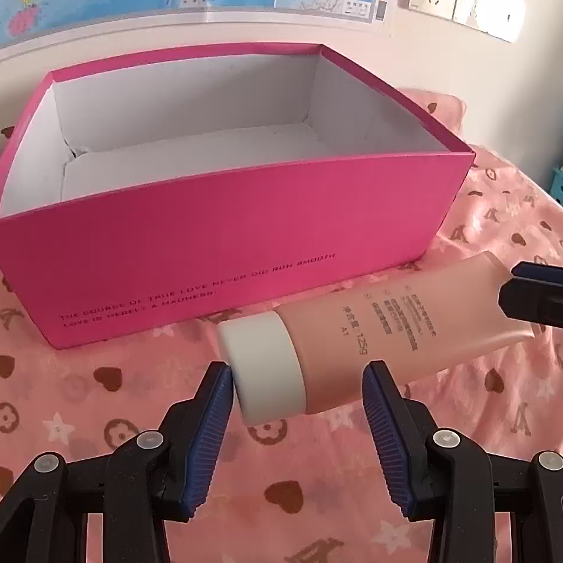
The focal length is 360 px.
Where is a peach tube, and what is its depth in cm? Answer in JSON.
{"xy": [296, 358], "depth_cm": 12.3}
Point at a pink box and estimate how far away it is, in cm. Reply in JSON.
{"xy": [168, 185], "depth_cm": 14.5}
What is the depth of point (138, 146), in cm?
34.5
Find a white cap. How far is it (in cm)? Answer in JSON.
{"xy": [256, 345], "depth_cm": 12.3}
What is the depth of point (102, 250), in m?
0.154
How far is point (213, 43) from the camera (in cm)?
33.1
